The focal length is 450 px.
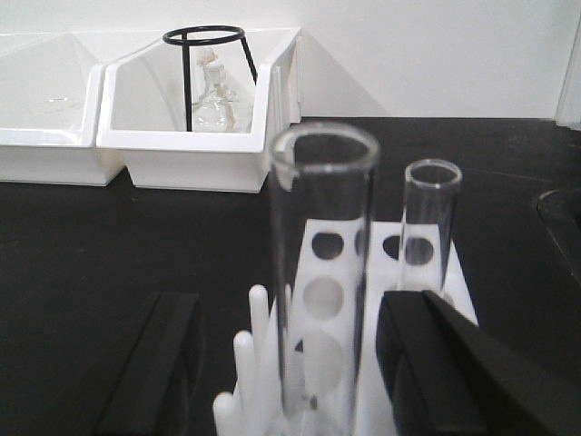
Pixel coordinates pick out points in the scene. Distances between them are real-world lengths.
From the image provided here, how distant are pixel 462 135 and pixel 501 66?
9.7 cm

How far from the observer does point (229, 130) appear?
48.9 cm

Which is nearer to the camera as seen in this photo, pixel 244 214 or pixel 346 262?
pixel 346 262

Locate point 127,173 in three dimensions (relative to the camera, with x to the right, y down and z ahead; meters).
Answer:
(-0.170, -0.031, 0.473)

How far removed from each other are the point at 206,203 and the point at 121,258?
9.5 centimetres

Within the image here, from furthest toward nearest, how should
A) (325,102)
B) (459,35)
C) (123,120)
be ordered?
(325,102) → (459,35) → (123,120)

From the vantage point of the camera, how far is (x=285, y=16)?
1.786ft

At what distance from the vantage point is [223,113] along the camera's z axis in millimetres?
484

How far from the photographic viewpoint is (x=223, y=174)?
16.45 inches

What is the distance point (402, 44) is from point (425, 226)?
0.462 metres

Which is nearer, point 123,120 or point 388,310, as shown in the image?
point 388,310

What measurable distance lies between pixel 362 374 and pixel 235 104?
396 millimetres

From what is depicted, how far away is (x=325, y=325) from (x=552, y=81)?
542 mm

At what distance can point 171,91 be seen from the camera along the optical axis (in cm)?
52.5

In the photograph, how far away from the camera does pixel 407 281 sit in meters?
0.149

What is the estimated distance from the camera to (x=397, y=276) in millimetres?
167

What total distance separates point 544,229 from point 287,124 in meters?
0.292

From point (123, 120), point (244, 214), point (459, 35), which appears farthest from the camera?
point (459, 35)

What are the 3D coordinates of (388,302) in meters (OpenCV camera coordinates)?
(0.023, 0.023, 0.105)

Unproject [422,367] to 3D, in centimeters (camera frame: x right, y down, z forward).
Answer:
(2.5, 3.0, 8.4)

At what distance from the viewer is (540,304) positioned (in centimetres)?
28.9

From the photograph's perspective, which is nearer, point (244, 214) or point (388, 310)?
point (388, 310)

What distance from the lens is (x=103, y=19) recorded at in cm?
58.1
